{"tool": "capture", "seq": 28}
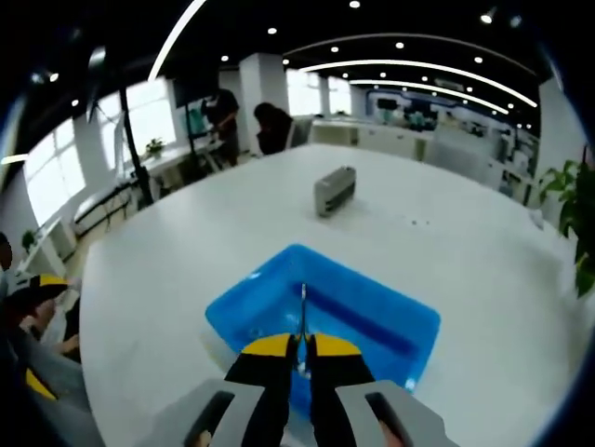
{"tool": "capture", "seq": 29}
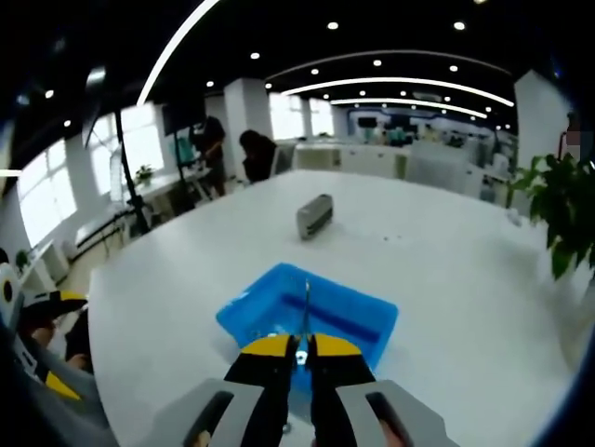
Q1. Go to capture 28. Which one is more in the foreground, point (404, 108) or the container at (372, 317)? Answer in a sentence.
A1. Between point (404, 108) and the container at (372, 317), the lens is nearest to the container at (372, 317).

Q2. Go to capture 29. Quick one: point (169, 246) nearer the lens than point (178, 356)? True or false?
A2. False

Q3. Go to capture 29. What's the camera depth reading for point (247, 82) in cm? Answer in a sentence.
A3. The picture puts point (247, 82) at a depth of 280 centimeters.

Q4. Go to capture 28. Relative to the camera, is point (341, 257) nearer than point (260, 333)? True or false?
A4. False

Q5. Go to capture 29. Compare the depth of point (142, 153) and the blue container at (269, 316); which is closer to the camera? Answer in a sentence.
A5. Of point (142, 153) and the blue container at (269, 316), nearest the camera position is the blue container at (269, 316).

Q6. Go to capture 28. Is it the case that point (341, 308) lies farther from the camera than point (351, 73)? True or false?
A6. False

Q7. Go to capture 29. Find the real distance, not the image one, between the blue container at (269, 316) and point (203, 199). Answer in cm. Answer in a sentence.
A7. The estimated distance from point (203, 199) to the blue container at (269, 316) is 223 centimeters.

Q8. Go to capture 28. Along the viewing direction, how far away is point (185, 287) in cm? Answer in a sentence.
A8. Along the camera's viewing axis, point (185, 287) is 24 centimeters out.

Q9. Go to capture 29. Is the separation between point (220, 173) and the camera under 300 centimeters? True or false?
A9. True

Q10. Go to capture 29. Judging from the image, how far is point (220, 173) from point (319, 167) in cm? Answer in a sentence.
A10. distance from point (220, 173) to point (319, 167) is roughly 189 centimeters

